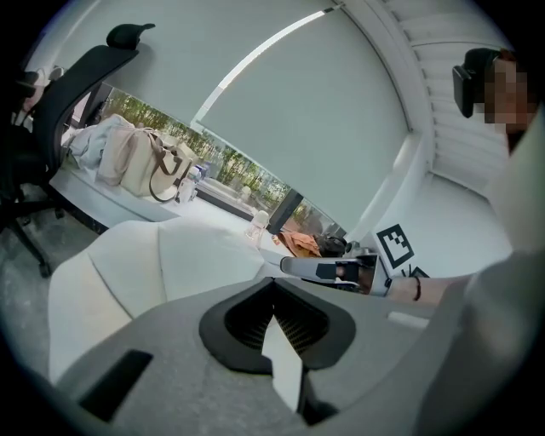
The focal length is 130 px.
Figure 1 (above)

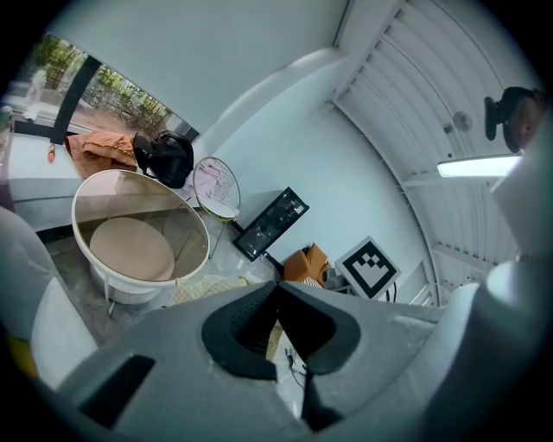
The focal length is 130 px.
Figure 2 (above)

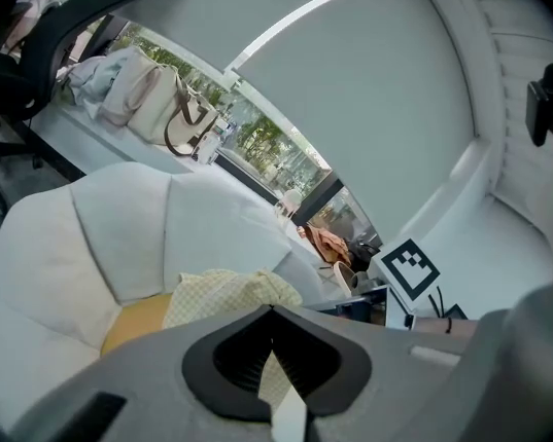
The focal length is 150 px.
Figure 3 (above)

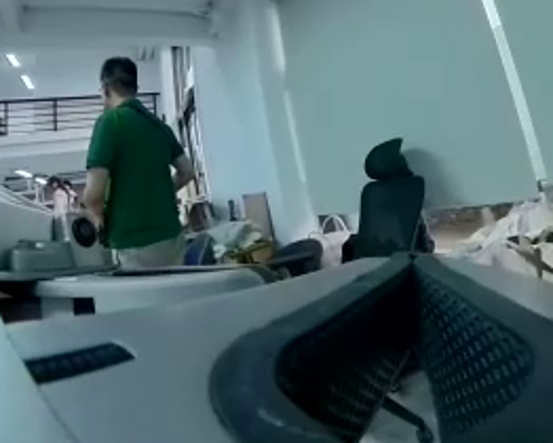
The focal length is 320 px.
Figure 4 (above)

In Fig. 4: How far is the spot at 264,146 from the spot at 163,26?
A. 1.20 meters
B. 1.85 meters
B. 1.85 meters
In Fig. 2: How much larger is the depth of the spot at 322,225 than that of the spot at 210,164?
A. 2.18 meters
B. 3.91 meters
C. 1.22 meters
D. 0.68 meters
C. 1.22 meters
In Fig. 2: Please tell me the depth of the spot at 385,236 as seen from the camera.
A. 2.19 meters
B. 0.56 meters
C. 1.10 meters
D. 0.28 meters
A. 2.19 meters
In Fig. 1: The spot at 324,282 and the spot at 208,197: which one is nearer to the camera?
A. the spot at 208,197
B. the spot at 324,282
B. the spot at 324,282
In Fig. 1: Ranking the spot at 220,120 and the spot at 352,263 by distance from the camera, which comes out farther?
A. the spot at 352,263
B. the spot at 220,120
B. the spot at 220,120
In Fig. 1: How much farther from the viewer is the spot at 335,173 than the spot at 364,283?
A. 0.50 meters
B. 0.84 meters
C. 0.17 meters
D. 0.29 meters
B. 0.84 meters
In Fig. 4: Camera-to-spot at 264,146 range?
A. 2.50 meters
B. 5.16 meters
A. 2.50 meters
